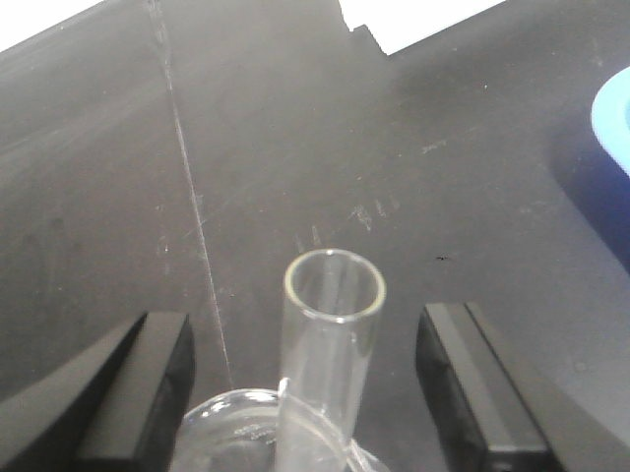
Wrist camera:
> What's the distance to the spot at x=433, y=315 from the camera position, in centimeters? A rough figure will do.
10 centimeters
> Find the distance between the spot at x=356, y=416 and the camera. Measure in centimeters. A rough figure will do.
22 centimeters
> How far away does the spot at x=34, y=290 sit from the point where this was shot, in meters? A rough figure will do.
0.34 meters
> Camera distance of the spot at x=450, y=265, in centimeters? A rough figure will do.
26 centimeters
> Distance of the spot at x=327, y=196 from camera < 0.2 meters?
no
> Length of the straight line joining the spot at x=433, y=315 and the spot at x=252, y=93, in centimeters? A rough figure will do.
31 centimeters
